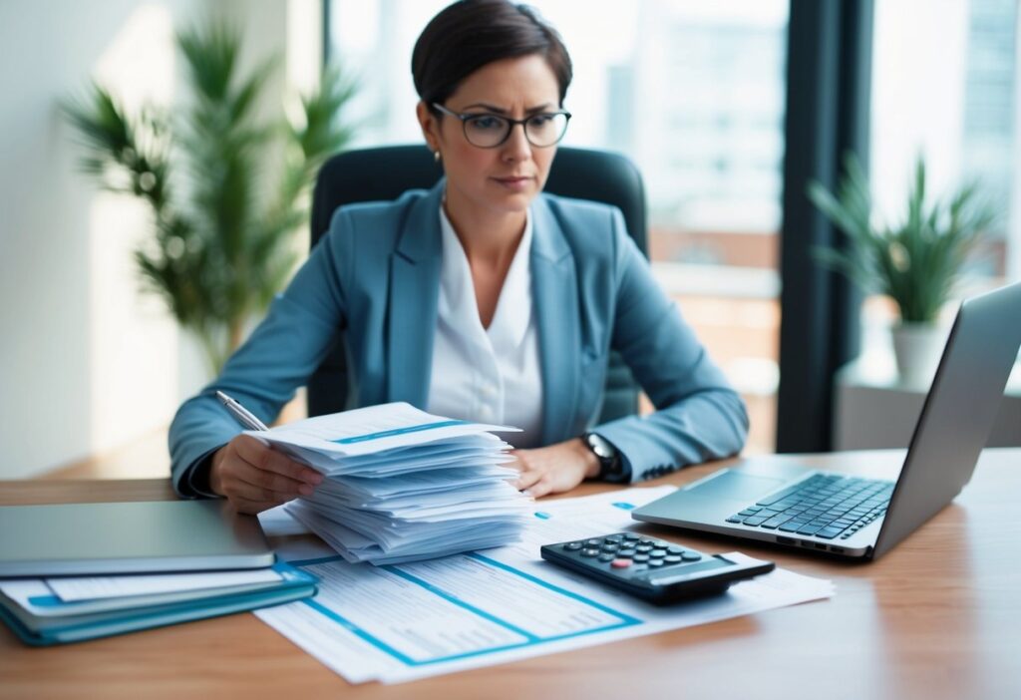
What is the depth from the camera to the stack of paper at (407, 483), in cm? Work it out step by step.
Edge pixels: (289, 510), (515, 469)
Physical size across the view ≈ 20.8 cm
Size in pixels = √((515 − 289)² + (510 − 469)²) = 230 px
Focal length ≈ 1130 px
Distance = focal length × physical size ÷ size in pixels = 1130 × 20.8 ÷ 230 = 102.2 cm
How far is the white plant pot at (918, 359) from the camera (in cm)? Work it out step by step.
Edge pixels: (918, 323), (918, 389)
Physical size across the view ≈ 18.0 cm
Size in pixels = 389 − 323 = 66 px
Distance = focal length × physical size ÷ size in pixels = 1130 × 18.0 ÷ 66 = 308.2 cm
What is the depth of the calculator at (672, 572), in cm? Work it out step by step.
Edge pixels: (541, 547), (738, 582)
Physical size across the view ≈ 17.0 cm
Size in pixels = √((738 − 541)² + (582 − 547)²) = 200 px
Distance = focal length × physical size ÷ size in pixels = 1130 × 17.0 ÷ 200 = 96.0 cm
